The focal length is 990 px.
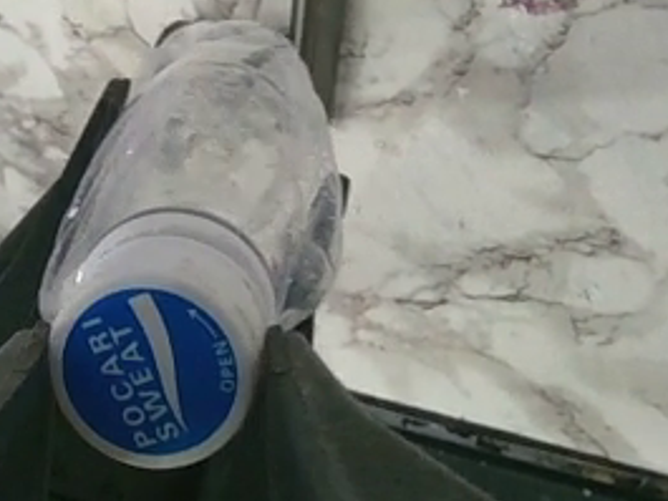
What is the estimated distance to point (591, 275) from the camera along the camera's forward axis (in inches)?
15.80

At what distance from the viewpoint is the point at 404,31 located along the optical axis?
1.281 feet

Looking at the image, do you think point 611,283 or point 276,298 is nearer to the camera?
point 276,298

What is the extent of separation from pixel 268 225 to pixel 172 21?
337 mm

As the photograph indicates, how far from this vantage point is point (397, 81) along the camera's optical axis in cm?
40.6

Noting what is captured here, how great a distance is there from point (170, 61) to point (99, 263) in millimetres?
84

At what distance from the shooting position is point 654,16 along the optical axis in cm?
32.9

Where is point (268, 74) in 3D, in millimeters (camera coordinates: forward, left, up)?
(198, 13, 36)

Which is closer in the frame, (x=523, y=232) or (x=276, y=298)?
(x=276, y=298)

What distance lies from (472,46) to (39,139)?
0.327 metres

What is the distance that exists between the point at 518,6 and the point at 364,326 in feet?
0.651

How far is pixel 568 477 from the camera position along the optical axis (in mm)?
476

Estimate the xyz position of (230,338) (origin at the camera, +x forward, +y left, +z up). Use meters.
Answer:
(0.128, 0.014, -0.011)

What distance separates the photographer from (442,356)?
0.481m

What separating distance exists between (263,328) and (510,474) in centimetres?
38.7

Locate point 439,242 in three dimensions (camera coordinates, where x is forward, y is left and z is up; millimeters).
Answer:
(441, -45, 4)

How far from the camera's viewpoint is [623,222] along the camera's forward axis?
1.244 feet

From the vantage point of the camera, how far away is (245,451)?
0.686 ft

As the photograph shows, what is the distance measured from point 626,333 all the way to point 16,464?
13.12 inches

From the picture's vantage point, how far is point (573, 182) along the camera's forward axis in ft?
1.256
